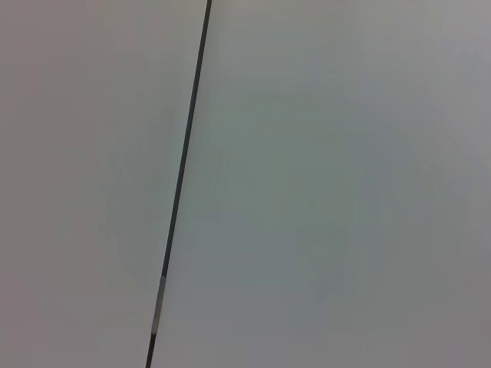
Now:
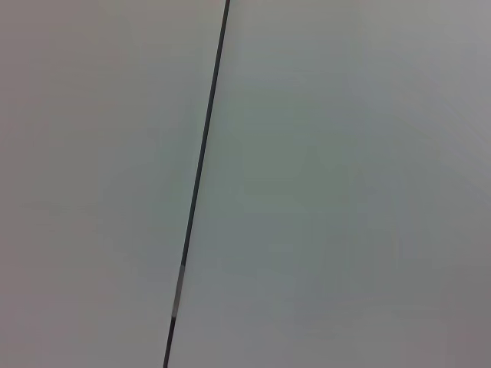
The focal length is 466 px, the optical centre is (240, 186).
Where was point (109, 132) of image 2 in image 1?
[81, 131]
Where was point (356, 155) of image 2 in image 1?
[351, 155]
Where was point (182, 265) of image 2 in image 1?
[163, 276]
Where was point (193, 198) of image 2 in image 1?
[175, 203]
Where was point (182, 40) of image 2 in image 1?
[163, 31]
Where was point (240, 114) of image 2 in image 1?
[226, 112]
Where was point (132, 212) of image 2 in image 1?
[107, 219]
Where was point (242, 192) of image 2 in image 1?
[229, 195]
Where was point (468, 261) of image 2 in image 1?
[471, 269]
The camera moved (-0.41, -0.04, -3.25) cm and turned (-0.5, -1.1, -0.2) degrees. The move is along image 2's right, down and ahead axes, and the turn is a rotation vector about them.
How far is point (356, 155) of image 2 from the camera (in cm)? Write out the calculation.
In image 1: (351, 155)
Lens distortion: small
Without the rotation = (351, 155) rotated by (0.5, 1.1, 0.2) degrees = (361, 151)
Parallax in x = 361 - 356 = 5 px, too small to triangulate
Depth ≈ 43.3 cm
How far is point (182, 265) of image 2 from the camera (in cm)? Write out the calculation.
In image 1: (163, 276)
Lens distortion: small
Without the rotation = (163, 276) rotated by (0.5, 1.1, 0.2) degrees = (172, 271)
Parallax in x = 172 - 182 = -10 px
Pixels from centre = 172 - 240 = -68 px
Depth = (focal length × move right - pixels from centre × move ahead) / parallax = (466 × (-0.41) - (-68) × (-3.25)) / (-10) = (-191.06 - 221) / (-10) = -412.06 / (-10) = 41.2 cm
